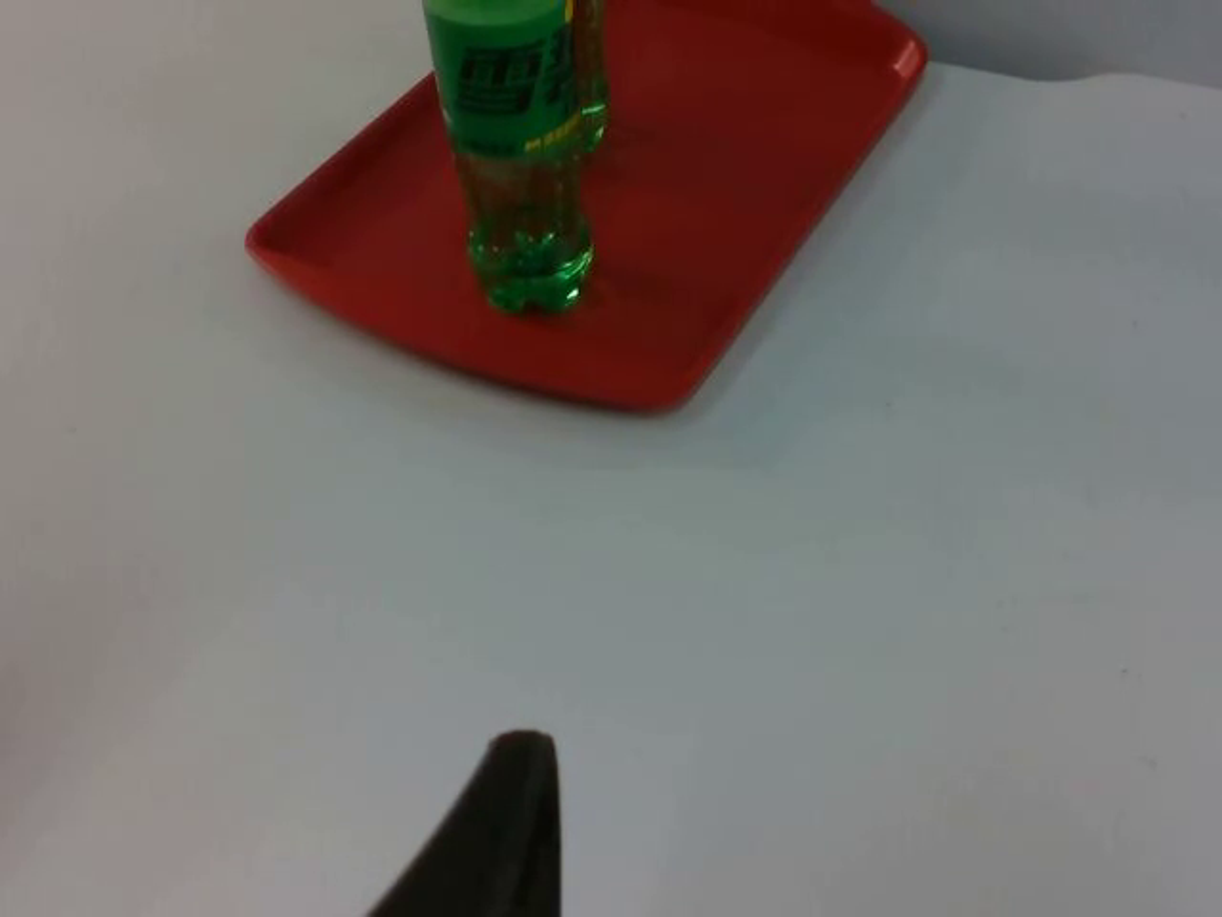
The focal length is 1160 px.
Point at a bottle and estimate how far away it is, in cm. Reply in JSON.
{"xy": [503, 52], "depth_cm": 46.5}
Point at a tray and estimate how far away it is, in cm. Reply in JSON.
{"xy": [749, 104], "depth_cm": 68.2}
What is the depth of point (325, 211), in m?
0.63
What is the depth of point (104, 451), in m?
0.53
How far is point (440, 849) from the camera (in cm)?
8.9
